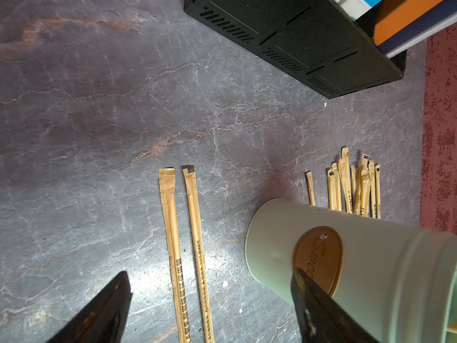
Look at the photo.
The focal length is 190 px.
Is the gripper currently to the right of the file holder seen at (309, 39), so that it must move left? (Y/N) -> N
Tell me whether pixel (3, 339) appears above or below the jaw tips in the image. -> below
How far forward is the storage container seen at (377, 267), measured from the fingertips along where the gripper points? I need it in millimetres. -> 26
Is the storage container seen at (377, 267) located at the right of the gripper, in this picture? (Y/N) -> Y
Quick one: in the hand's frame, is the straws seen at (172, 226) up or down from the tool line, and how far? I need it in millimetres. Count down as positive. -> 41
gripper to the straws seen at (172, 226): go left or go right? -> left
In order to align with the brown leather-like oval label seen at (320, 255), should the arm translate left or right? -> right
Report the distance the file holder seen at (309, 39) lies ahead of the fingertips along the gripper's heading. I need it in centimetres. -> 16.8
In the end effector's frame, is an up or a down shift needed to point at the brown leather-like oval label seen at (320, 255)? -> down
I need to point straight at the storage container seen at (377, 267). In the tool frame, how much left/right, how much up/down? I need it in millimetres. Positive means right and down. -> (113, 25)
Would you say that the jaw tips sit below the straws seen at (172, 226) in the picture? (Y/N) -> Y
